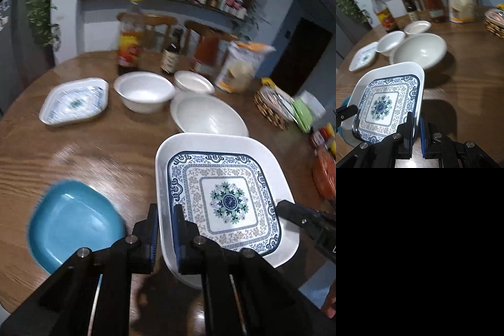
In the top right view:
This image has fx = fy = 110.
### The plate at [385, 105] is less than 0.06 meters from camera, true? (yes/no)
no

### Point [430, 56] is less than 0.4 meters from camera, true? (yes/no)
yes

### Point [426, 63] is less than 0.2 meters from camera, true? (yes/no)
no

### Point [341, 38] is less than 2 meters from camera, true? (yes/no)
yes

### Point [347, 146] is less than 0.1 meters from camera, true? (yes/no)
no

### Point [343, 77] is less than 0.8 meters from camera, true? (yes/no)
yes

